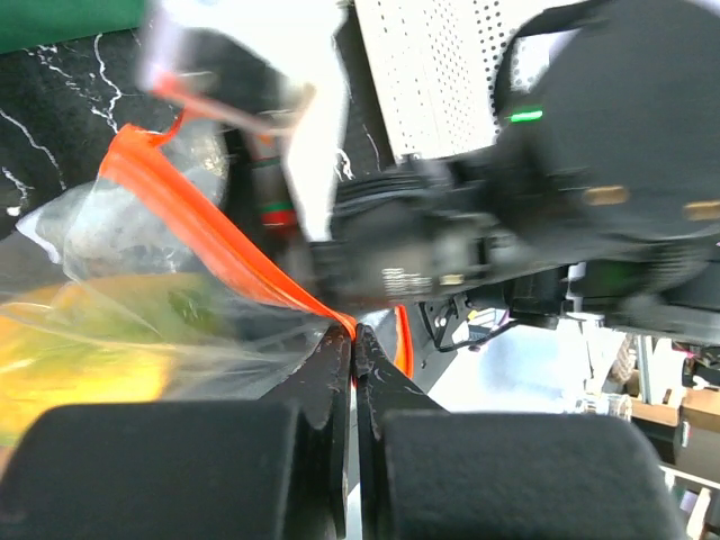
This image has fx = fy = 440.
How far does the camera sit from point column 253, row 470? 3.2 cm
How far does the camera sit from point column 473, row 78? 54.9 cm
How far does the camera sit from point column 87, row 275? 22.5 cm
